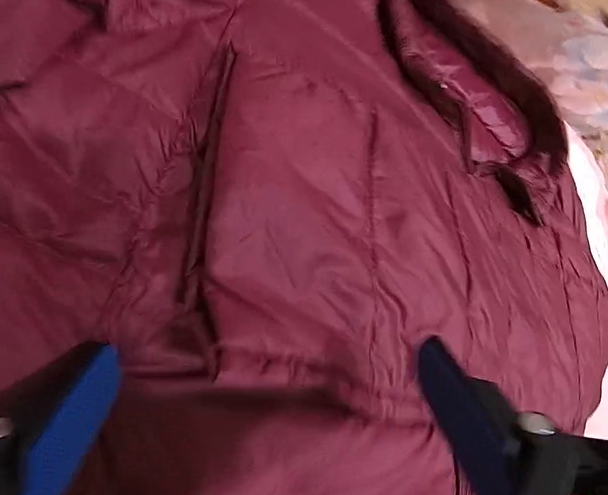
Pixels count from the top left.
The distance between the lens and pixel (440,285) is 19 cm.
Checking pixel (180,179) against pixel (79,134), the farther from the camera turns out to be pixel (180,179).
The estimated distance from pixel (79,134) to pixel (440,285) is 17 cm.
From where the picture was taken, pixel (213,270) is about 12 cm away.
